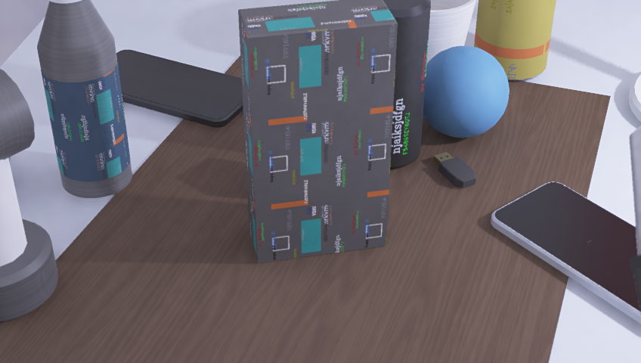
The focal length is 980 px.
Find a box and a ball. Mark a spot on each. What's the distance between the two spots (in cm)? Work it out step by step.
Box: at (317, 125), depth ~ 61.1 cm
Ball: at (464, 91), depth ~ 74.5 cm
Gap in the image plane ~ 11.6 cm
Depth gap = 74.5 - 61.1 = 13.4 cm
Straight-line distance = sqrt(gap in the image plane**2 + depth gap**2) = sqrt(11.6**2 + 13.4**2) = 17.7 cm
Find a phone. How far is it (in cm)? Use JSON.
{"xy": [179, 88], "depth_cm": 84.1}
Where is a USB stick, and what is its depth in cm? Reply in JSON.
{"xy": [455, 170], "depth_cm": 74.0}
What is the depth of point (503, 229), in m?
0.688
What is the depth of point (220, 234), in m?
0.691
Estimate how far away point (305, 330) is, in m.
0.613
